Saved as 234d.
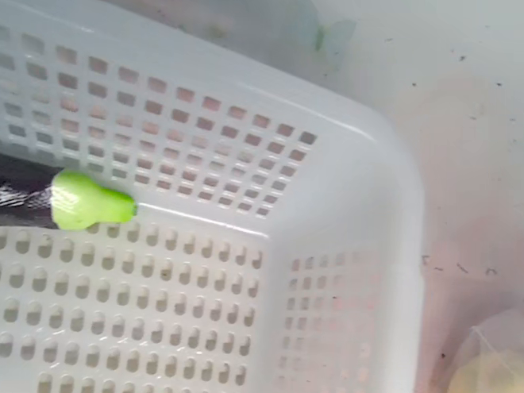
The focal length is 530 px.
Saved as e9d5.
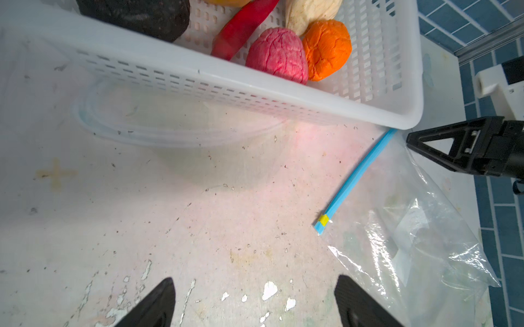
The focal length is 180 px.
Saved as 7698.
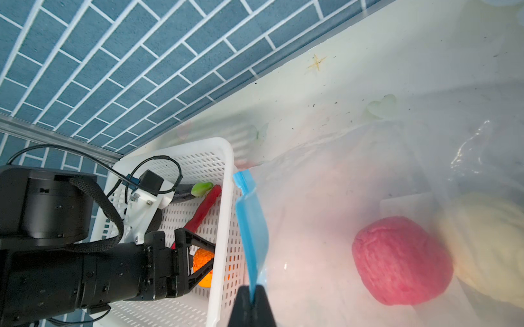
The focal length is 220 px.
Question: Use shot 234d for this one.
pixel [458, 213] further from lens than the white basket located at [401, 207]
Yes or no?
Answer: Yes.

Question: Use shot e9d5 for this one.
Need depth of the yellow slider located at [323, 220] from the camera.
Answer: 25.5 centimetres.

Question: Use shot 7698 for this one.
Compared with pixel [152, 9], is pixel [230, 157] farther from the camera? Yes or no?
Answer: No.

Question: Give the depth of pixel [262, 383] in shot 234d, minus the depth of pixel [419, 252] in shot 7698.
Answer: 10.2 centimetres.

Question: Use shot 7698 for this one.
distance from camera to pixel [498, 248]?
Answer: 20.9 centimetres.

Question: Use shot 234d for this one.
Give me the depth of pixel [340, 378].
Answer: 24.1 centimetres.

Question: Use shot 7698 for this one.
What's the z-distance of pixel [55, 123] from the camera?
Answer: 54.4 centimetres.

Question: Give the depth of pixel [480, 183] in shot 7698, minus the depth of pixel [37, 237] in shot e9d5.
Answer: 8.7 centimetres.

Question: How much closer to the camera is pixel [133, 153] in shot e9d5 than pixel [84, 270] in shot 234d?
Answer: 12.1 centimetres.

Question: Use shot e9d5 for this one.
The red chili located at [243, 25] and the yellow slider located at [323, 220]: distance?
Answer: 24.4 centimetres.

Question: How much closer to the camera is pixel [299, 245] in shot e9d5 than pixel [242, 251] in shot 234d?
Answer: 8.0 centimetres.

